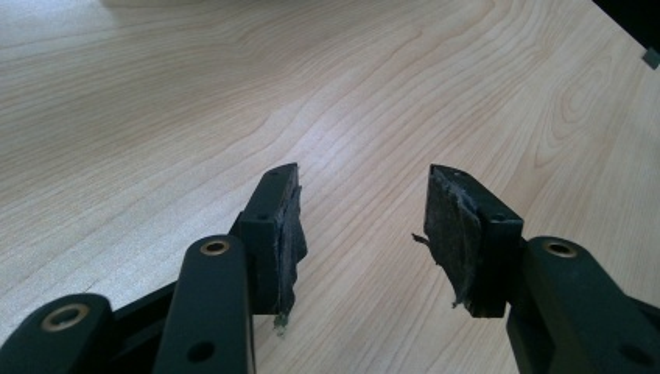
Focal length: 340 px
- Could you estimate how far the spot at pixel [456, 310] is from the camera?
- 16.3 cm
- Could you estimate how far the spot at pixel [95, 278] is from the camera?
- 11.7 cm
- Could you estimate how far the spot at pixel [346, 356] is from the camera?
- 13.6 cm
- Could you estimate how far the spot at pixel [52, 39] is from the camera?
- 14.9 cm
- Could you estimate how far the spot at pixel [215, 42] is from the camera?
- 18.1 cm
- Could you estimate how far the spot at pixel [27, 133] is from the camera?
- 12.9 cm
